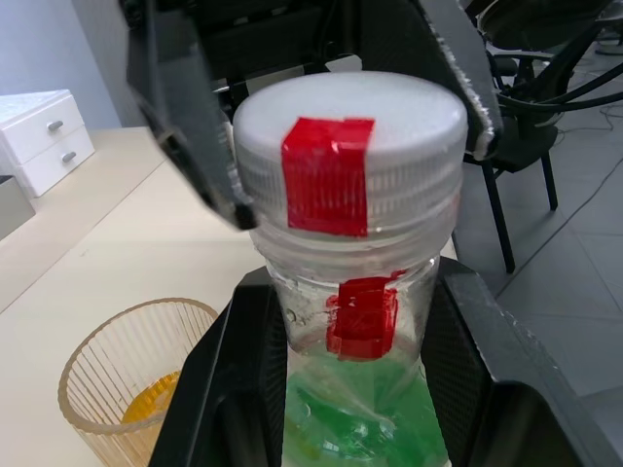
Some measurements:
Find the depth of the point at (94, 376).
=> 0.181 meters
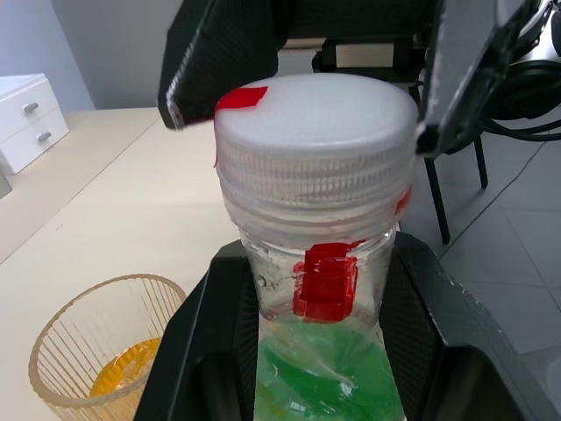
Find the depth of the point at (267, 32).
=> 0.092 meters
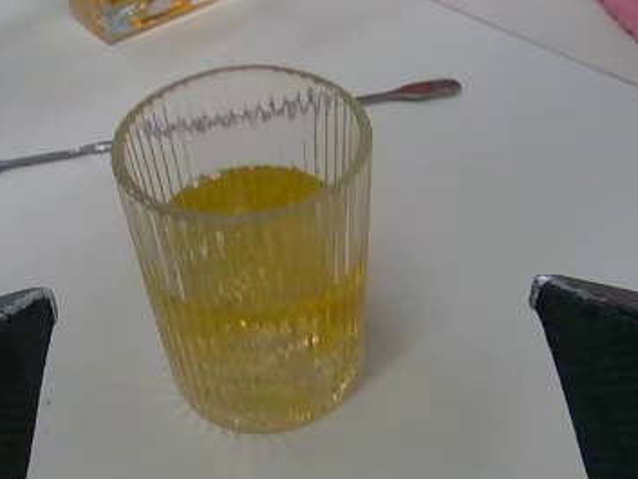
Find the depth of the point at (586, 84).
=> 0.364 meters
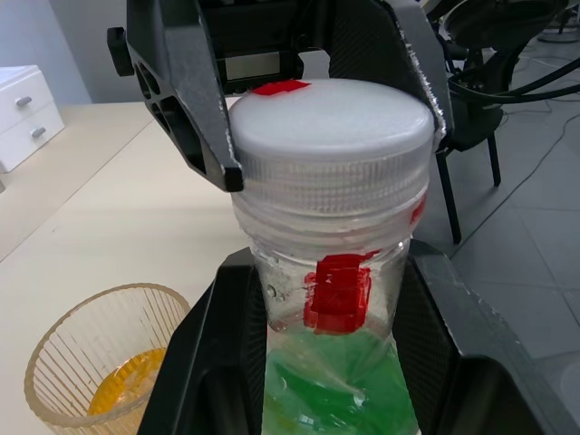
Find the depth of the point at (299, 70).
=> 0.127 meters
